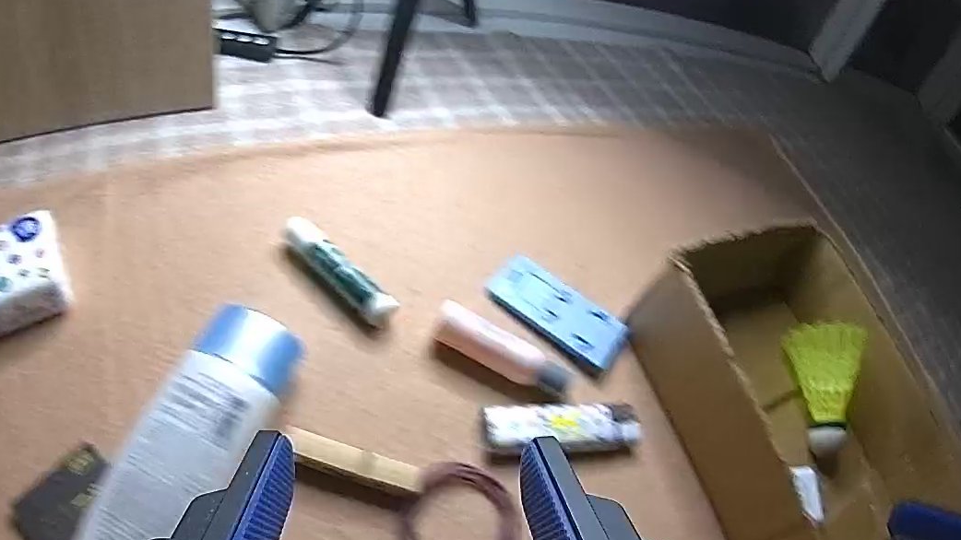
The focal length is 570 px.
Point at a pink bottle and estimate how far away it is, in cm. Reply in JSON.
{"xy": [496, 355], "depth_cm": 26.5}
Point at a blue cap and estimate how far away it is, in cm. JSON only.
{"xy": [249, 346], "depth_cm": 22.7}
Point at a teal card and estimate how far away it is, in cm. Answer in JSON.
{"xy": [556, 312], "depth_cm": 29.8}
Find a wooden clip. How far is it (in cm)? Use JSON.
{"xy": [353, 459], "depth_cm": 22.5}
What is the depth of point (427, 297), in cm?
29.5
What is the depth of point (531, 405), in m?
0.27
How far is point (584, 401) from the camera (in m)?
0.28
